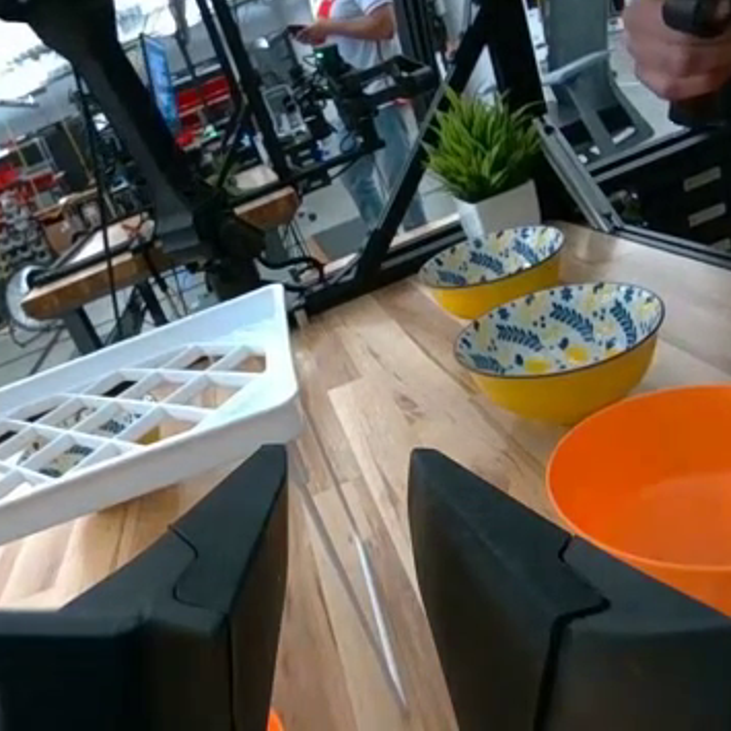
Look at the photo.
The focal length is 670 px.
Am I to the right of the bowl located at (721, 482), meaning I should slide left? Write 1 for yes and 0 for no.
0
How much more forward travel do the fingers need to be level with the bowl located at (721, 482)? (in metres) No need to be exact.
0.18 m.
